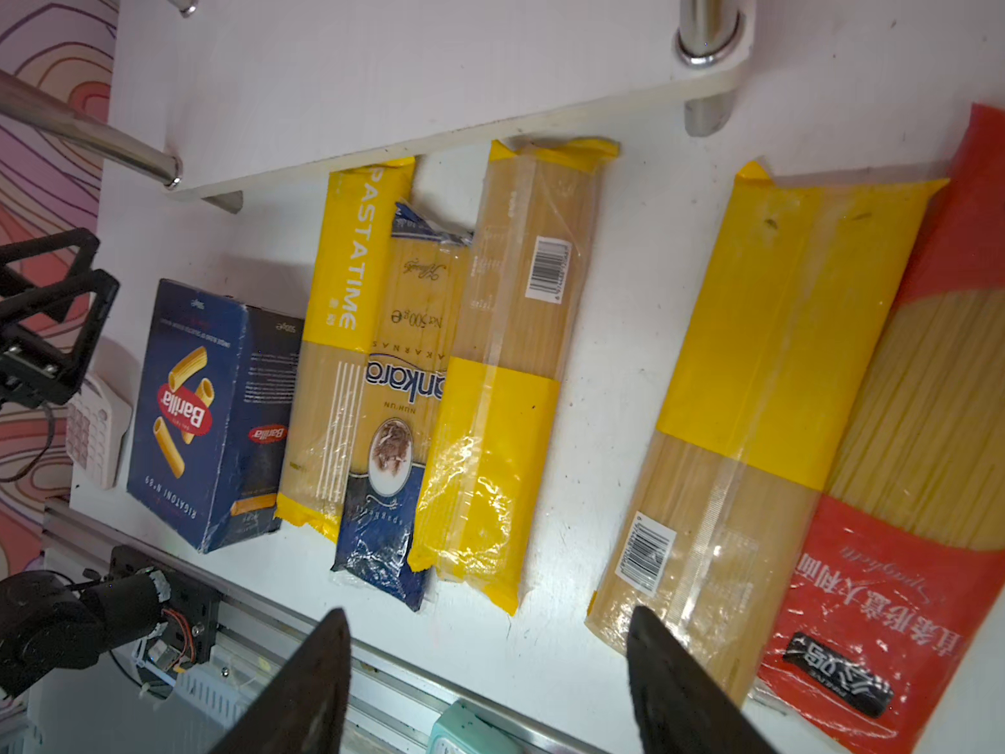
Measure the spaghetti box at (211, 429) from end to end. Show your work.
Actual size: about 19.7 cm
Edge pixels: (197, 549), (227, 297)
Apparent size = sqrt((227 - 197)^2 + (549 - 297)^2) = 254 px
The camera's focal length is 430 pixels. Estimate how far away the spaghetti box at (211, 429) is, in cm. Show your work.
Distance = focal length * actual size / apparent size = 430 * 19.7 / 254 = 33.4 cm
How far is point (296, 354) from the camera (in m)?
0.386
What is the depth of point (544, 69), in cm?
25.2
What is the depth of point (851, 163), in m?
0.238
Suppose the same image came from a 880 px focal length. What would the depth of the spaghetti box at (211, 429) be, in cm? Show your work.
Distance = focal length * actual size / apparent size = 880 * 19.7 / 254 = 68.3 cm
